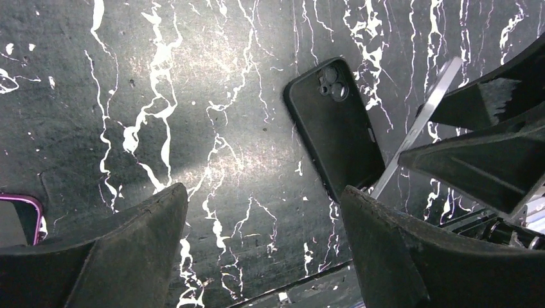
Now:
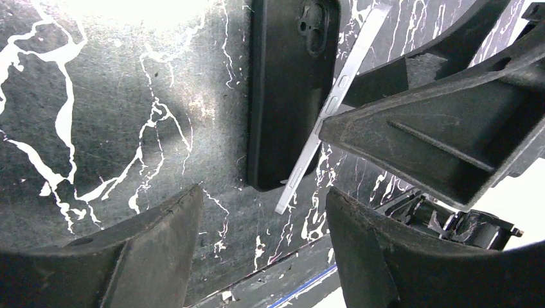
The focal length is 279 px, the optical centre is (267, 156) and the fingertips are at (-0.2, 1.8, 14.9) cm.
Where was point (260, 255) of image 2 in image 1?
[309, 261]
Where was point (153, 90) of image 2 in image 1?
[215, 128]
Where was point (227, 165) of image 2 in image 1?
[271, 180]
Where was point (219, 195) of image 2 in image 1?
[267, 204]
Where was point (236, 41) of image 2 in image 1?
[268, 91]
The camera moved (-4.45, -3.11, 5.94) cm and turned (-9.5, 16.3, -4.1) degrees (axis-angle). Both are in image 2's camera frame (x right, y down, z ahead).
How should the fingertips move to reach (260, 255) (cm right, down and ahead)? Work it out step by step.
In image 1: (309, 261)
Lens distortion: small
With the camera's turn undone = (309, 261) rotated by (9.5, -16.3, 4.1) degrees = (223, 211)
Parallax in y = 211 - 255 = -44 px
Pixels from centre = 211 - 156 = 55 px
Depth = (focal length × move down - pixels from centre × move ahead) / parallax = (279 × (-3.11) - 55 × 5.94) / (-44) = (-867.69 - 326.7) / (-44) = -1194.39 / (-44) = 27.1 cm
Right of the camera = (x - centre x) × depth / focal length = (260 - 267) × 27.1 / 279 = -0.7 cm
Down from the camera = (y - centre y) × depth / focal length = (255 - 156) × 27.1 / 279 = 9.6 cm
Offset = (right, down, depth) - fingertips = (-0.7, 9.6, 27.1) - (-0.2, 1.8, 14.9) = (-0.5, 7.8, 12.2) cm
Is that point where the fingertips would close? no
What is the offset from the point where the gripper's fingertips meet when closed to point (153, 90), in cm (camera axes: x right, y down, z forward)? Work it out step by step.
In image 1: (215, 128)
Lens distortion: small
With the camera's turn undone = (215, 128) rotated by (9.5, -16.3, 4.1) degrees = (126, 67)
Parallax in x = 126 - 153 = -27 px
Pixels from centre = 126 - 267 = -141 px
Depth = (focal length × move right - pixels from centre × move ahead) / parallax = (279 × (-4.45) - (-141) × 5.94) / (-27) = (-1241.55 - (-837.54)) / (-27) = -404.01 / (-27) = 15.0 cm
Right of the camera = (x - centre x) × depth / focal length = (153 - 267) × 15.0 / 279 = -6.1 cm
Down from the camera = (y - centre y) × depth / focal length = (90 - 156) × 15.0 / 279 = -3.5 cm
Offset = (right, down, depth) - fingertips = (-6.1, -3.5, 15.0) - (-0.2, 1.8, 14.9) = (-5.9, -5.3, 0.1) cm
Is that point where the fingertips would close? no
